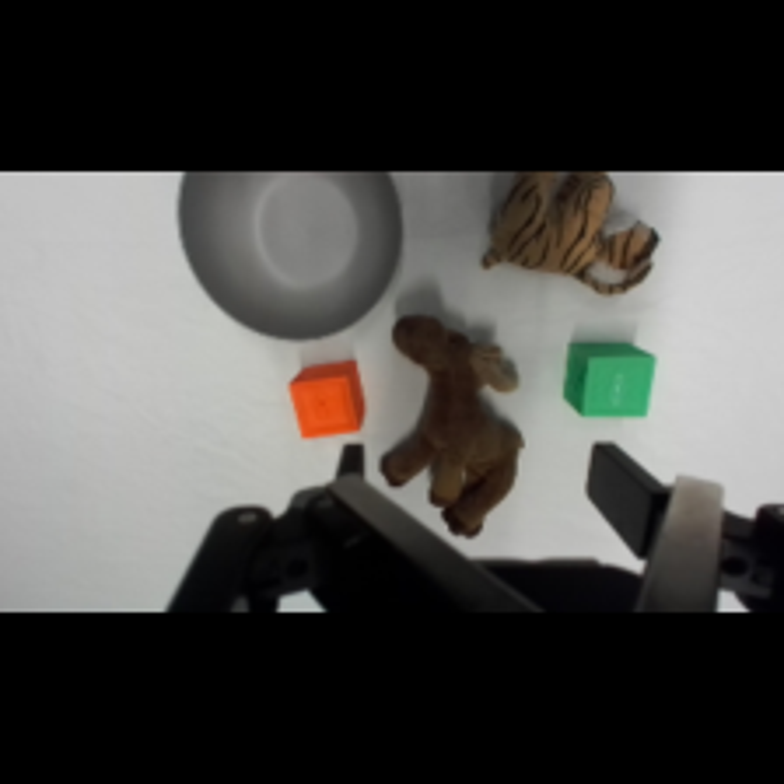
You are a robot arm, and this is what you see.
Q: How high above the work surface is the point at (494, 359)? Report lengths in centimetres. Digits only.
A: 4.3
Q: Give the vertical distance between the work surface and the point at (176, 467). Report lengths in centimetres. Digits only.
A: 0.0
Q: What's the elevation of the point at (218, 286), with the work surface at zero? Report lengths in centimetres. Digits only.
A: 5.0
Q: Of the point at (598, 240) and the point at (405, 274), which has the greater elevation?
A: point at (598, 240)
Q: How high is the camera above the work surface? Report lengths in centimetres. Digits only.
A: 40.6
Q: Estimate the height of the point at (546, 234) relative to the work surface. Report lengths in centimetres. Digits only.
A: 5.6
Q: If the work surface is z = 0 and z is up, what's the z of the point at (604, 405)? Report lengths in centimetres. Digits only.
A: 5.0
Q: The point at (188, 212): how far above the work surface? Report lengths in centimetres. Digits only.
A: 5.5
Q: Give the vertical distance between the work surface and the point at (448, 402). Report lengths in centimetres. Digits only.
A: 5.3
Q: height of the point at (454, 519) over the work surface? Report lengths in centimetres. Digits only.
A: 4.0
